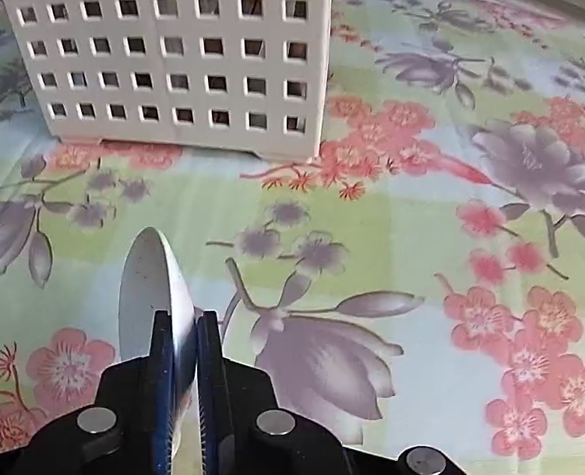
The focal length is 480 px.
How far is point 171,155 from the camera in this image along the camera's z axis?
0.748 feet

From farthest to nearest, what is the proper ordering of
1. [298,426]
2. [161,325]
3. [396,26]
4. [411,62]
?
[396,26] > [411,62] > [161,325] > [298,426]

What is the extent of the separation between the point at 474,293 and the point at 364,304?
1.82 inches

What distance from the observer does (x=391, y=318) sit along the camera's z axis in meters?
0.173

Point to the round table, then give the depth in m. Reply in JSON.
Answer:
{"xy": [531, 164], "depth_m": 0.237}

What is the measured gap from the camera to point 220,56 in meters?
0.185

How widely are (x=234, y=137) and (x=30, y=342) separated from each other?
0.412 feet

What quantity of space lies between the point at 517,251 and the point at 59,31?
8.77 inches

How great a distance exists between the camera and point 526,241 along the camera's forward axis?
20.0 centimetres

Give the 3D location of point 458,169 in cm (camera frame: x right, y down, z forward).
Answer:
(8.4, -3.2, 23.0)

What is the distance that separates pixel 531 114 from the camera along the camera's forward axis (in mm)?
270

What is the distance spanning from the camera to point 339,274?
7.27 inches

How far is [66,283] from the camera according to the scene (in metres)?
0.174

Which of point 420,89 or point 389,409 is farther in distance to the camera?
point 420,89

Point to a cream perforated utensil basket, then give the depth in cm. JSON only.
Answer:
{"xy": [173, 8], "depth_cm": 17.0}

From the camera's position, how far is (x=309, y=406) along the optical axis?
0.149 m

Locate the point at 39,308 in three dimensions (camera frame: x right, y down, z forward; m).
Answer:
(-0.096, 0.029, 0.166)

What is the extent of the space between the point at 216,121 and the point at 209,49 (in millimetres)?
39
